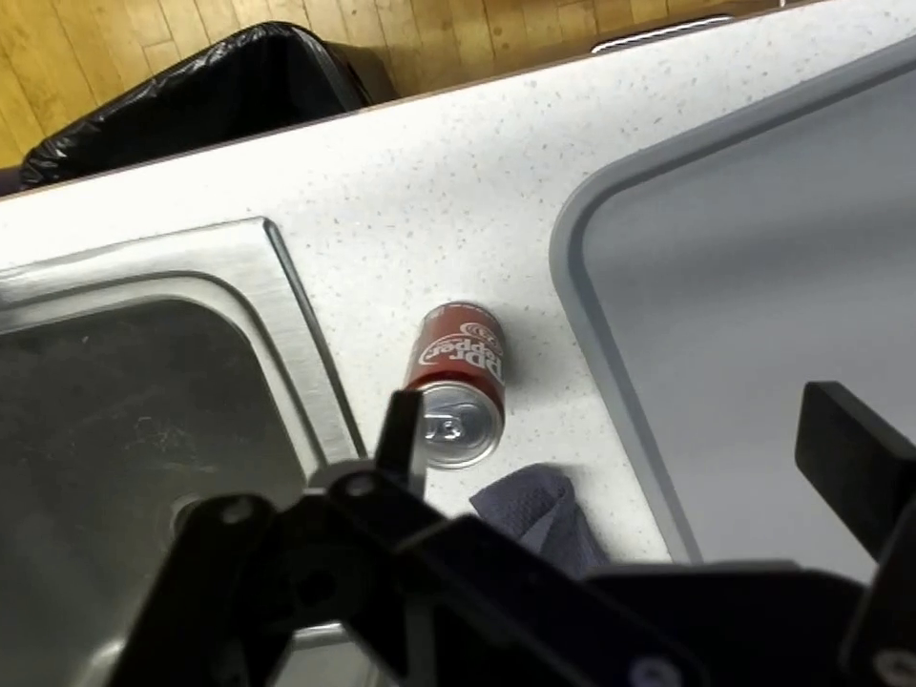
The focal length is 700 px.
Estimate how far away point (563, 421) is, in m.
0.465
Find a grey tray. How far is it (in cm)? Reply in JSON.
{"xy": [838, 239], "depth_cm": 40.9}
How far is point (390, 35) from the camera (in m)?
1.207
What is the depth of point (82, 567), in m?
0.696
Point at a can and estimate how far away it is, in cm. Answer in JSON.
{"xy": [456, 370], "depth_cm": 35.2}
